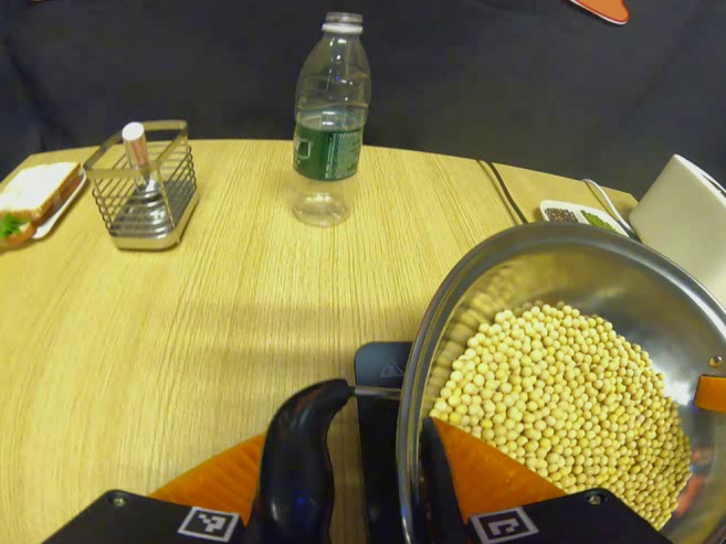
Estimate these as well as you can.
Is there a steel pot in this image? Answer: yes
